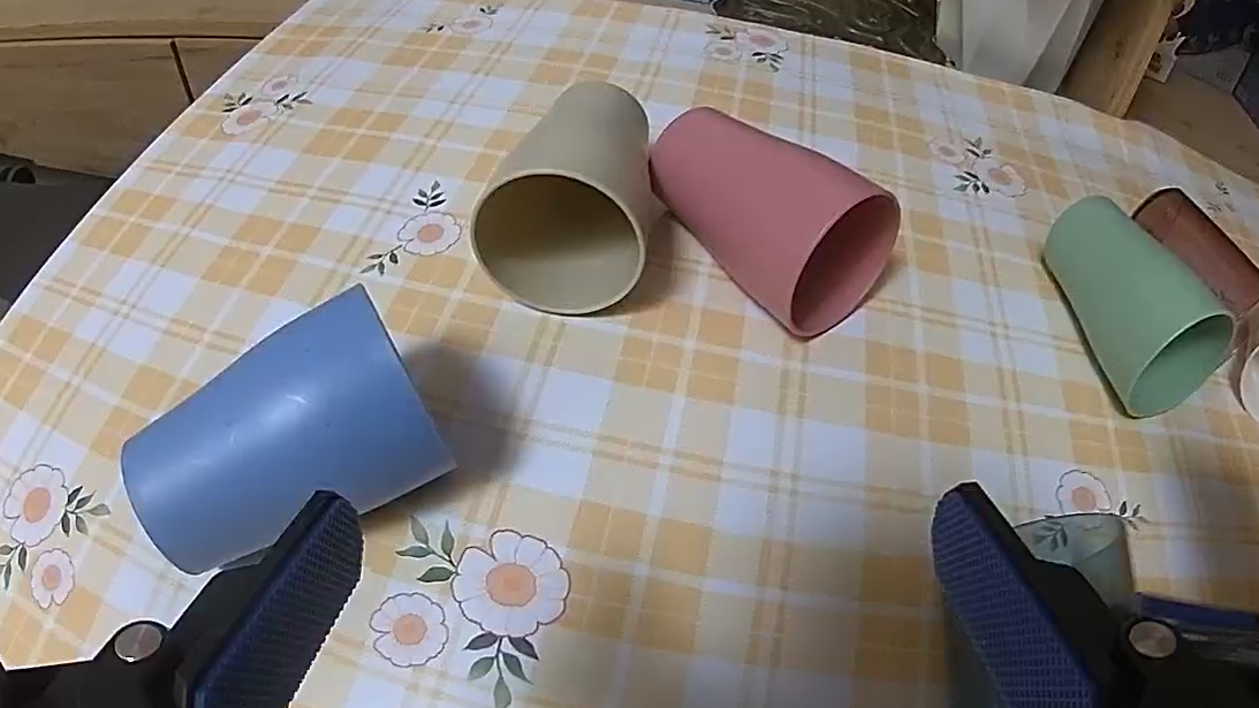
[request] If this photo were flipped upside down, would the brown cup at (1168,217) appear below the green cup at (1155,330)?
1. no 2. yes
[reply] 2. yes
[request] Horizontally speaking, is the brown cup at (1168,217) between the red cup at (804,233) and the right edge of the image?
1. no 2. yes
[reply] 2. yes
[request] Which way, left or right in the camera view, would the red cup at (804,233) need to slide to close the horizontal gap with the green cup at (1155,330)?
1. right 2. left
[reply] 1. right
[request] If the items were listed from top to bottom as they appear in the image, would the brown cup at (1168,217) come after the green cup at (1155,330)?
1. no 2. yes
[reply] 1. no
